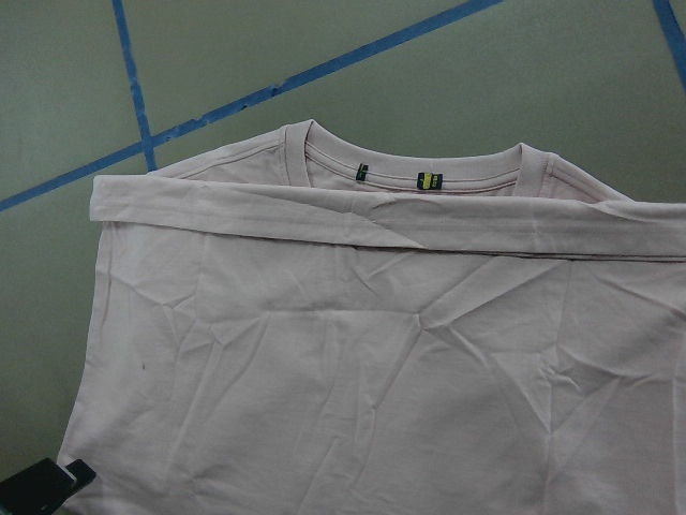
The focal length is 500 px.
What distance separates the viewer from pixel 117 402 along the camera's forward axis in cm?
41.9

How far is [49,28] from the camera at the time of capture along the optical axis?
1.555 feet

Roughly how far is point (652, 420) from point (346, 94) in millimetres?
297

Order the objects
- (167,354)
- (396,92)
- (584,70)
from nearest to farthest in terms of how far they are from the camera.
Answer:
(584,70), (396,92), (167,354)

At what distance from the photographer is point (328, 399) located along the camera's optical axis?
0.363 meters

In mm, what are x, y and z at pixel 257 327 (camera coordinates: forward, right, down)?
(385, -67, 56)

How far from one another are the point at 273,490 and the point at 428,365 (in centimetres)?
15.3

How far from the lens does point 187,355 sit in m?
0.402

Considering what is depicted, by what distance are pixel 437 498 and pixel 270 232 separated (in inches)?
8.83

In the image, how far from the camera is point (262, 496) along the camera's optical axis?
1.231 feet

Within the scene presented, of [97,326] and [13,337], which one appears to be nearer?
[97,326]

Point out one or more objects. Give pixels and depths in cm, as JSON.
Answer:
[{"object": "collar", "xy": [397, 177], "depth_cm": 35.8}]

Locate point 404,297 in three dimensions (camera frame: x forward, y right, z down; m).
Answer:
(0.351, 0.043, 0.030)

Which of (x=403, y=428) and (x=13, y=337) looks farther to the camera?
(x=13, y=337)

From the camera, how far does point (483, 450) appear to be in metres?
0.328

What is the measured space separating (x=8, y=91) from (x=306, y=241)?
1.165 feet

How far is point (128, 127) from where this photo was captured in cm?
43.7

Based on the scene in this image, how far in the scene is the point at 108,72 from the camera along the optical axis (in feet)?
1.469
